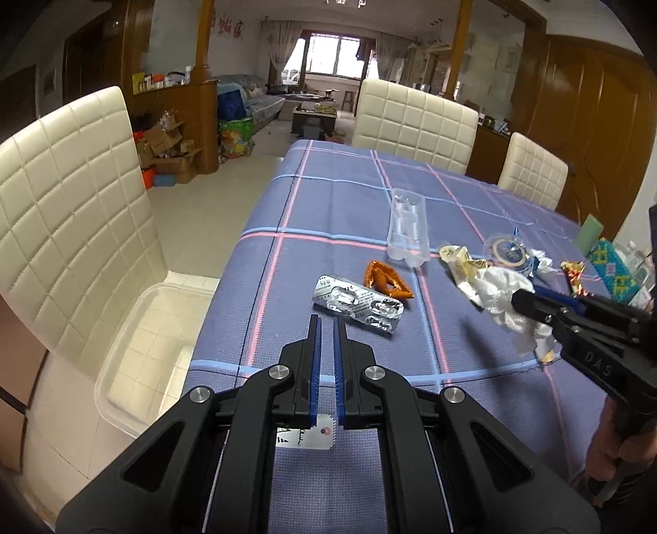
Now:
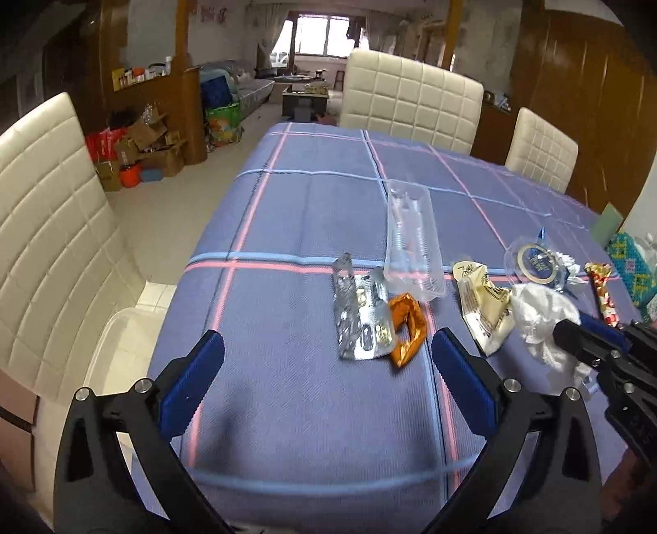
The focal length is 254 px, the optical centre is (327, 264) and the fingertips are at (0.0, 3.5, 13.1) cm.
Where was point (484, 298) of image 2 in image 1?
[469, 270]
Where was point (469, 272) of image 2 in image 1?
[453, 253]
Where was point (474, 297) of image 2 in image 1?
[462, 270]
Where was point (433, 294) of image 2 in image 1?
[423, 261]
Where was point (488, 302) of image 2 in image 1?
[473, 272]
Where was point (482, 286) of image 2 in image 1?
[466, 262]
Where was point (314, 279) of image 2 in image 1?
[340, 248]
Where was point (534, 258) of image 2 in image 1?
[508, 249]
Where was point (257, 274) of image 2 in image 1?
[299, 242]
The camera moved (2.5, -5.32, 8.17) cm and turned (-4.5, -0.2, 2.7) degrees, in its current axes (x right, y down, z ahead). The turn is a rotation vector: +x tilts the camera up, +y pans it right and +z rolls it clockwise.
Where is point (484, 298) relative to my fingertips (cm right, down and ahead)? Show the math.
Match in image 1: (469, 270)
Lens distortion: too large to triangulate
Estimated depth ≈ 17.9 cm
Right of the camera ≈ 12.9 cm
Down from the camera ≈ 2.8 cm
Offset = (right, down, depth) - fingertips = (12.9, 2.8, 17.9) - (0.0, 3.5, 13.1) = (12.9, -0.7, 4.8) cm
Would closing now pinch that exact spot? no
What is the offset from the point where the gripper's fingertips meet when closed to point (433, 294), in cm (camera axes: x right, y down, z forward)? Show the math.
Match in image 1: (423, 261)
Lens distortion: small
Corrected for the turn = (423, 261) rotated by (4.5, 0.2, -2.7) degrees = (424, 236)
Parallax in y = 236 - 294 = -58 px
Pixels from centre = 236 - 264 = -28 px
Depth = (focal length · move down - pixels from centre · move ahead) / parallax = (254 · (-5.32) - (-28) · 8.17) / (-58) = (-1351.28 - (-228.76)) / (-58) = -1122.52 / (-58) = 19.4 cm
Right of the camera ≈ 8.6 cm
Down from the camera ≈ 2.4 cm
Offset = (right, down, depth) - fingertips = (8.6, 2.4, 19.4) - (0.0, 3.5, 13.1) = (8.6, -1.1, 6.3) cm
Would closing now pinch that exact spot? no
